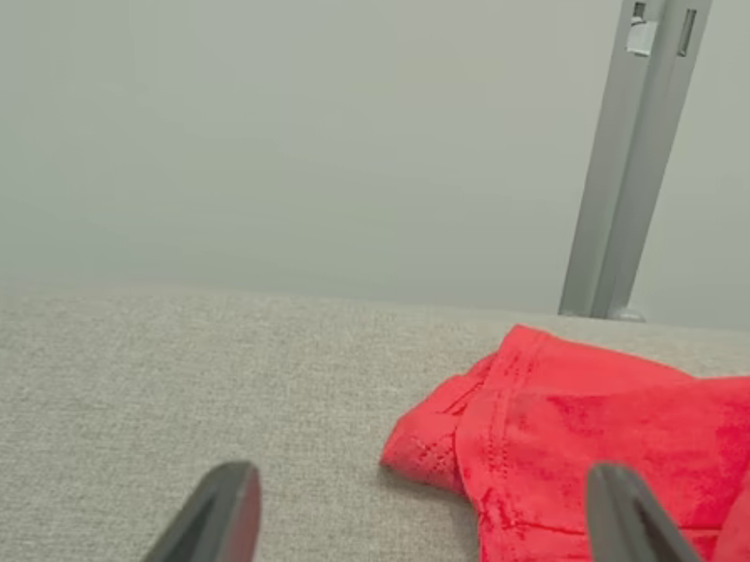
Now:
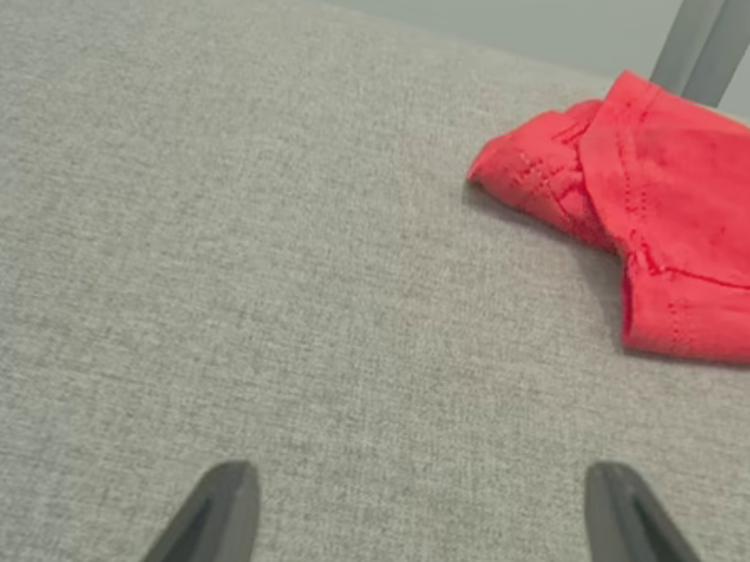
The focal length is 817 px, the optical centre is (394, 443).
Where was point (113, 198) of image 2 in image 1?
[76, 552]
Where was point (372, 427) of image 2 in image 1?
out of view
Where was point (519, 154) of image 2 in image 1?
[415, 441]
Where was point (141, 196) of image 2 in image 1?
[100, 546]
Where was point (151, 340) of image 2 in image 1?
out of view
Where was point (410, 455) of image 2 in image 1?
out of view
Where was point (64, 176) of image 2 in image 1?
[33, 539]
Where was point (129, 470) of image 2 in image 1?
out of view
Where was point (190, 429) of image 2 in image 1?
out of view
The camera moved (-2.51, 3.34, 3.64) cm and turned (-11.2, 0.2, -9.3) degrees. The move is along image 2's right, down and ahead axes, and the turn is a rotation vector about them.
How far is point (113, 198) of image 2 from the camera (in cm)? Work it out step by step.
Match in image 1: (76, 552)
Lens distortion: small
Without the rotation = (76, 552) rotated by (11.2, -0.2, 9.3) degrees = (72, 339)
Parallax in y = 339 - 198 = 141 px
Pixels from centre = 339 - 443 = -104 px
Depth = (focal length * move down - pixels from centre * move ahead) / parallax = (817 * 3.34 - (-104) * 3.64) / 141 = (2728.78 - (-378.56)) / 141 = 3107.34 / 141 = 22.0 cm
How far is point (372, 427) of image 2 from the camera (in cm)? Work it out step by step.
Match in image 1: out of view, so can't triangulate
Estimated depth: about 18.0 cm
